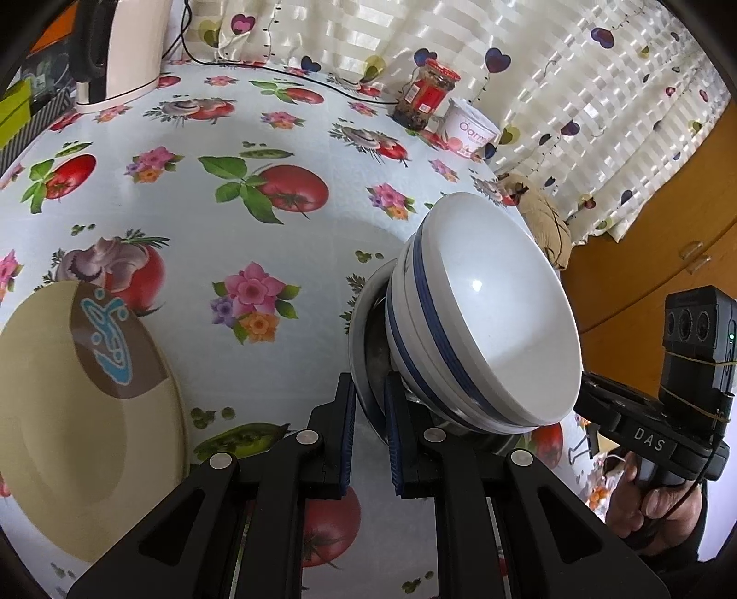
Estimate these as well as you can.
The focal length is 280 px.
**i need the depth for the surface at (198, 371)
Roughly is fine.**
about 5 in

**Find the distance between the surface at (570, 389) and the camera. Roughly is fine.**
about 4 in

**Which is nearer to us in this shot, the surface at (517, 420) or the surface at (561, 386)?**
the surface at (517, 420)

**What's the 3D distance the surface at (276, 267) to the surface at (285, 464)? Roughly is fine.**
about 6 in

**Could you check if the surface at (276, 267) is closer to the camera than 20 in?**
yep

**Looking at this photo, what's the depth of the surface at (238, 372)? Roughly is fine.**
about 6 in

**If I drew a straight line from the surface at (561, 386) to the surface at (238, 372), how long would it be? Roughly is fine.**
about 7 in

